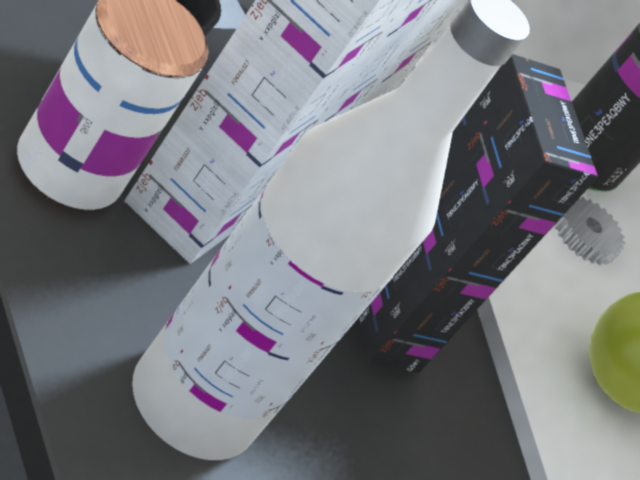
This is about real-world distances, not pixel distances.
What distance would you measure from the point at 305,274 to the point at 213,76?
0.559ft

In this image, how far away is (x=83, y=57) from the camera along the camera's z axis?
0.912 meters

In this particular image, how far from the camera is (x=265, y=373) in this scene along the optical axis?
2.796ft

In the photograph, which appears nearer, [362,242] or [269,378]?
[362,242]

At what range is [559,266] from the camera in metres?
1.152

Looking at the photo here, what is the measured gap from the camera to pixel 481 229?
93.9 cm

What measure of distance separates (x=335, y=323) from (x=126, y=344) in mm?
149

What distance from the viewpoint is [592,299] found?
3.762 feet

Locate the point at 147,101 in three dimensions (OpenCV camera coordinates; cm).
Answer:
(-9.2, -7.4, 91.3)

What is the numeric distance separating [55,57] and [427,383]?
0.996ft

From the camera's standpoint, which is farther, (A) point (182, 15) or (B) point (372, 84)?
(B) point (372, 84)

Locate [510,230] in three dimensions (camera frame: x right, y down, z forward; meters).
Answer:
(0.105, -0.005, 0.940)

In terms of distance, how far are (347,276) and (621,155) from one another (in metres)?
0.454

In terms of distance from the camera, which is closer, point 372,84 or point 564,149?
point 564,149

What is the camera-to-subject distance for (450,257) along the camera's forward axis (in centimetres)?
96.0

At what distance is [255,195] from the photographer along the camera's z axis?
0.994m

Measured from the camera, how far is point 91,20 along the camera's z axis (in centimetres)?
90.9
